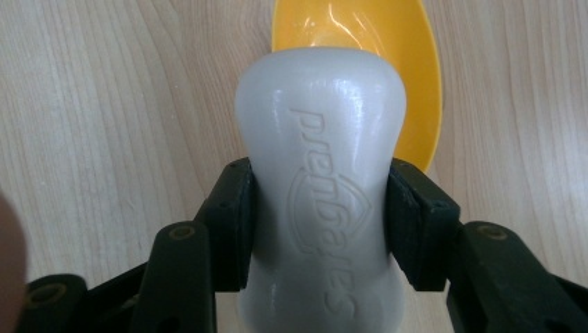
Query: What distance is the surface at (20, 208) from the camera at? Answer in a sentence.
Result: From the viewpoint of this photo, the surface at (20, 208) is 17.9 centimeters away.
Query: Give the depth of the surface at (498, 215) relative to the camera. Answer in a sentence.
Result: Measured from the camera, the surface at (498, 215) is 19.9 centimeters away.
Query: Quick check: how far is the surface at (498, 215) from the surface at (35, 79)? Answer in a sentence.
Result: Between the surface at (498, 215) and the surface at (35, 79), the distance is 30.3 centimeters.
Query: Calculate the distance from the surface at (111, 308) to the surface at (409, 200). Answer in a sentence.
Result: The 3D distance between the surface at (111, 308) and the surface at (409, 200) comes to 7.1 centimeters.
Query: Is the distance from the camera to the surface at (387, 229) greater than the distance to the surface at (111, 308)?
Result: Yes.
